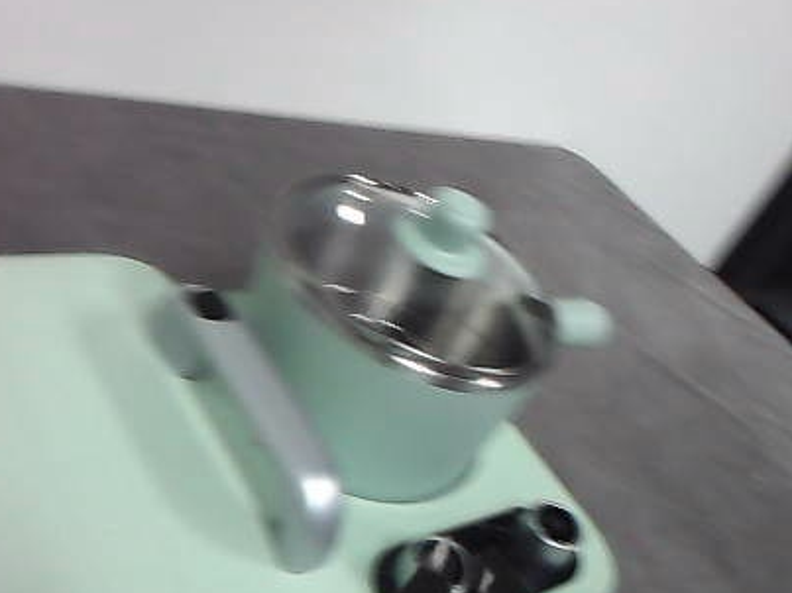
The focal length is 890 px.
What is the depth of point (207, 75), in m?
0.783
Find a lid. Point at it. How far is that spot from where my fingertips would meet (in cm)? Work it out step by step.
Where the fingertips would meet: pixel (470, 582), depth ~ 12.3 cm
Lid: pixel (397, 264), depth ~ 45.7 cm
Forward = object depth - fingertip depth = 45.7 - 12.3 = 33.4 cm
Right of the fingertips ~ -3.4 cm
Down from the fingertips ~ -8.3 cm
Straight-line distance = sqrt(forward**2 + right**2 + down**2) = sqrt(33.4**2 + (-3.4)**2 + (-8.3)**2) = 34.6 cm
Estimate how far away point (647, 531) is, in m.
0.625
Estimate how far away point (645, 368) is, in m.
0.806
